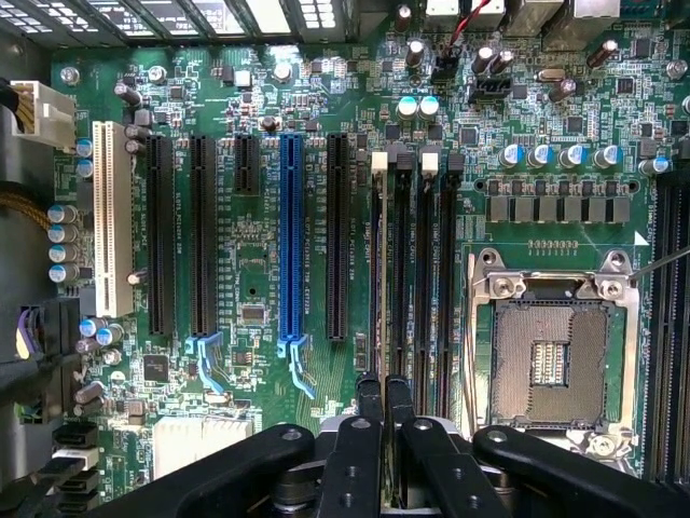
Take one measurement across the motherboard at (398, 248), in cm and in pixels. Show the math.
Real span ≈ 26.9 cm
Endpoints: (57, 265), (654, 236)
Span in pixels = √((654 − 57)² + (265 − 236)²) = 598 px
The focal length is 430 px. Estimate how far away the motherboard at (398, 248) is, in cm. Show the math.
Distance from the camera = focal length × real span ÷ span in pixels = 430 × 26.9 ÷ 598 = 19.3 cm
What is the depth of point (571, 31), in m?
0.17
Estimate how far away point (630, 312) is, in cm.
18.6
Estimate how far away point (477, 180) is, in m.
0.19
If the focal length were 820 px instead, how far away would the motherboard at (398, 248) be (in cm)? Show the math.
Distance from the camera = focal length × real span ÷ span in pixels = 820 × 26.9 ÷ 598 = 36.9 cm
